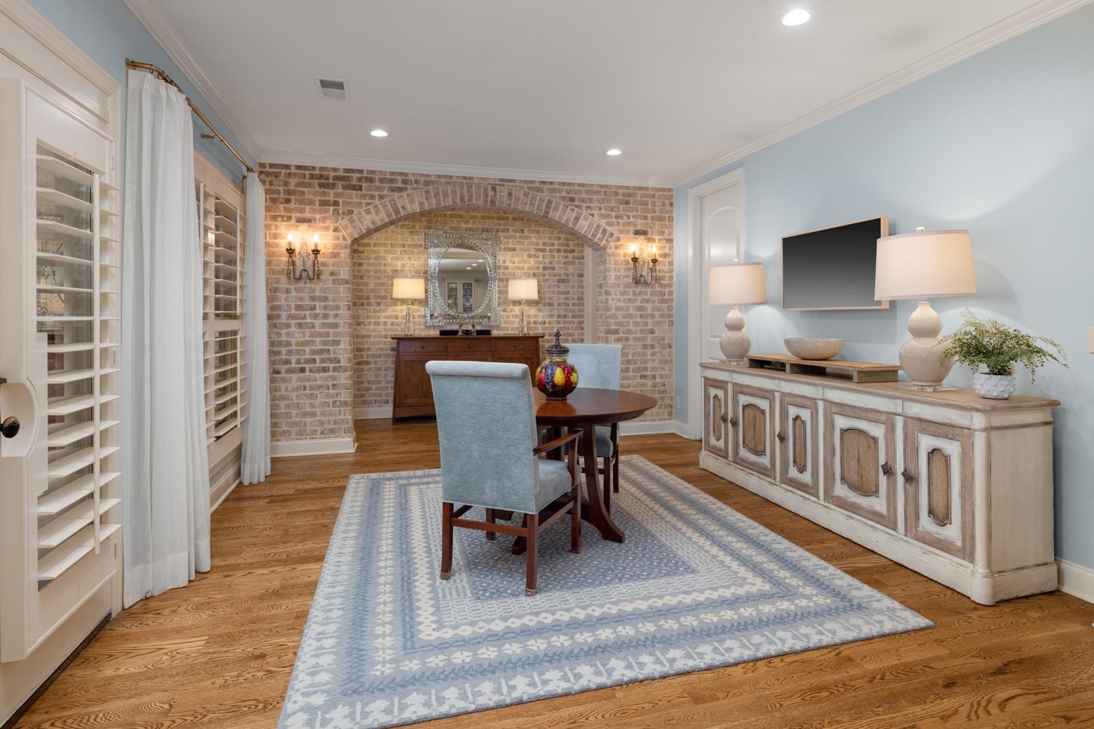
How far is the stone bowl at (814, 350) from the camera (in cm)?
360.2
